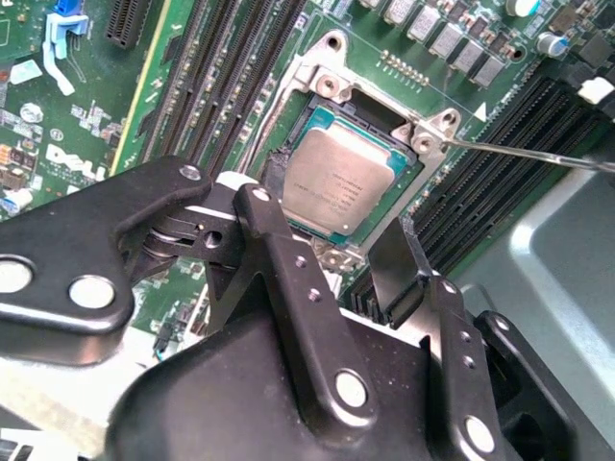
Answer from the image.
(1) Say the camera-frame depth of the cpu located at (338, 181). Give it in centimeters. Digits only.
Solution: 16.2
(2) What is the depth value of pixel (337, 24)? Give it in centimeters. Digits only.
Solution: 13.6
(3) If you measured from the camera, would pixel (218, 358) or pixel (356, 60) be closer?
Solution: pixel (218, 358)
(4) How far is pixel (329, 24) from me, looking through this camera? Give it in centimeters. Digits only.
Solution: 13.6
